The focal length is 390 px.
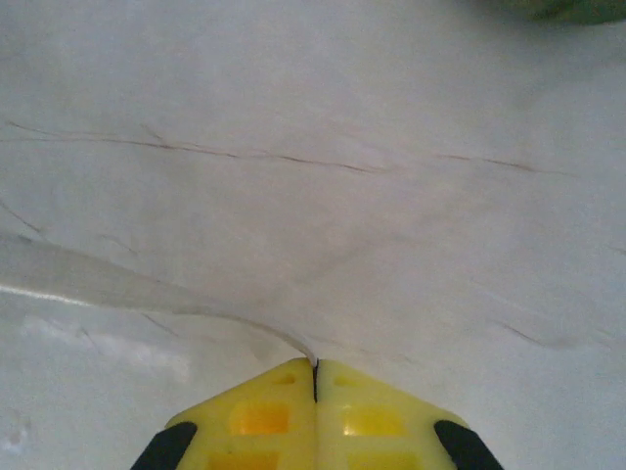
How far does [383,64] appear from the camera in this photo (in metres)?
0.097

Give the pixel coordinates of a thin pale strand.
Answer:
(147, 289)

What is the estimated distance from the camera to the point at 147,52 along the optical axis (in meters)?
0.093

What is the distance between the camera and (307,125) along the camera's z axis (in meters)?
0.098

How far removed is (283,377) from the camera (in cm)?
8.2

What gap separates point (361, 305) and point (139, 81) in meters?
0.081

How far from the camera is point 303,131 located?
9.9cm

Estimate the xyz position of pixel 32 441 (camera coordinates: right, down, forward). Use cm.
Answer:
(-7.7, 5.7, 10.7)

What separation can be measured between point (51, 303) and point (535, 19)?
0.147 metres

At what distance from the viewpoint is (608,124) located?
104 mm

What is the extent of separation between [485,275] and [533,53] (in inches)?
2.37

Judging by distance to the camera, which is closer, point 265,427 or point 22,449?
point 265,427

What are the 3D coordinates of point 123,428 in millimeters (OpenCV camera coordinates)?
(-53, 55, 108)

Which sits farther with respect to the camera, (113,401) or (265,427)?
(113,401)

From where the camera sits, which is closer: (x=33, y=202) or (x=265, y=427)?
(x=265, y=427)

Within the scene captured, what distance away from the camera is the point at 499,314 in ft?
0.362

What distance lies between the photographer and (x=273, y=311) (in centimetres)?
10.6
